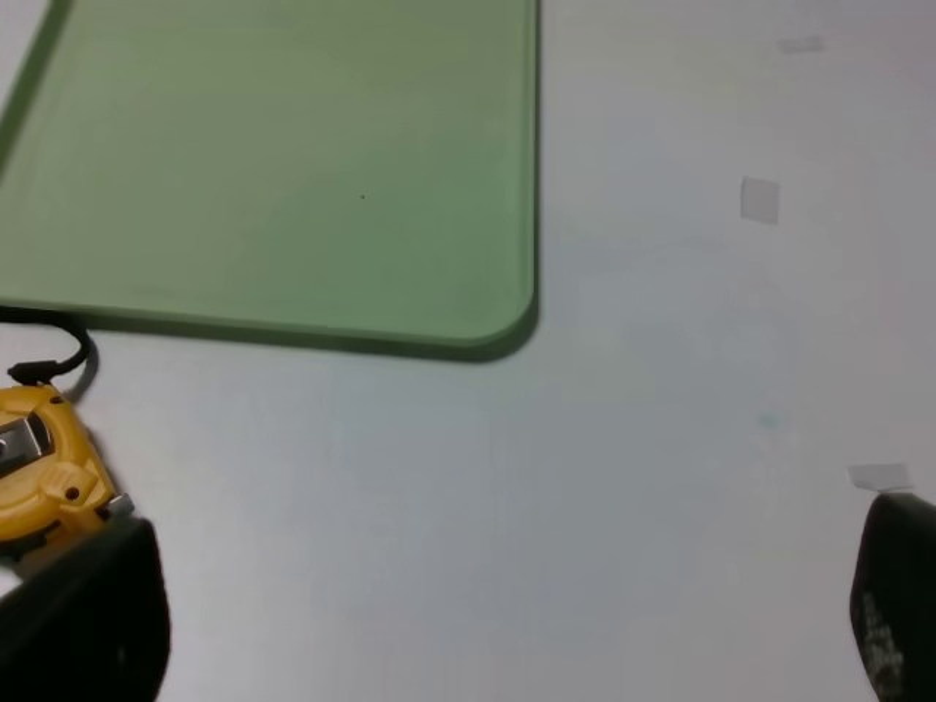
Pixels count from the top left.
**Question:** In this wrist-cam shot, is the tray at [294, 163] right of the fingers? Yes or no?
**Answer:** no

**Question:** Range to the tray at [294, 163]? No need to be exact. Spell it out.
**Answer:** forty-six centimetres

